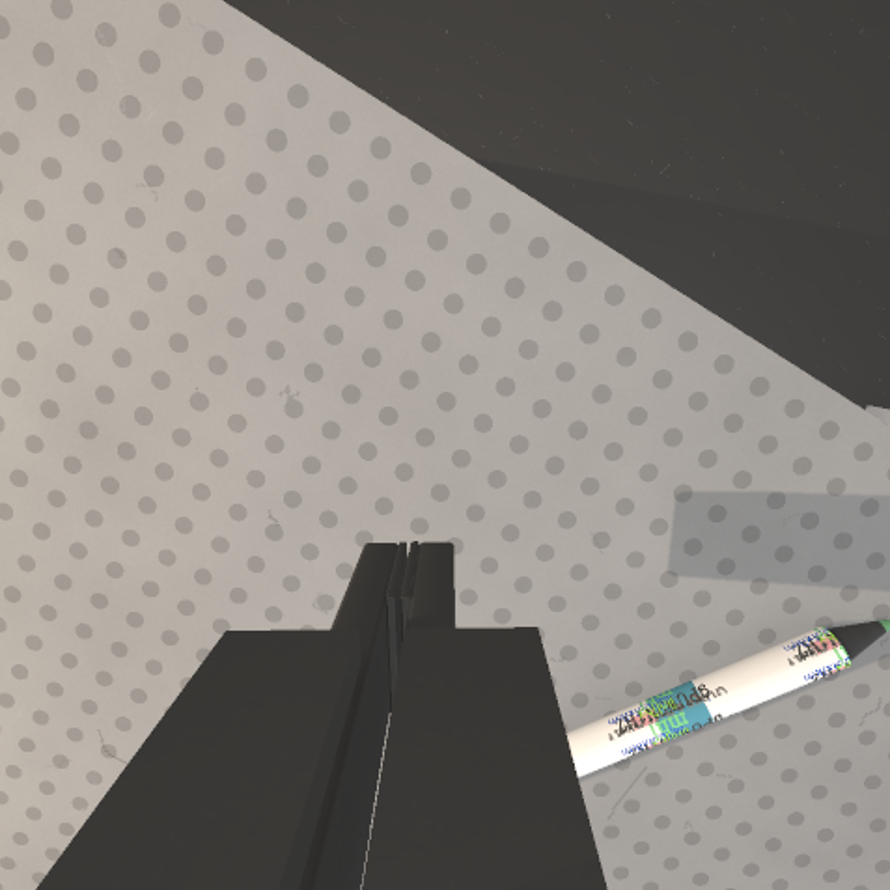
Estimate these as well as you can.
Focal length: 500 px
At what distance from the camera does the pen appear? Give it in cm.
The z-distance from the camera to the pen is 13.6 cm.

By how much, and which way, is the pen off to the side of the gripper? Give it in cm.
With respect to the gripper tips, the lateral displacement of the pen is 8.2 cm right.

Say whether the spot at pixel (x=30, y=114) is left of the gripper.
yes

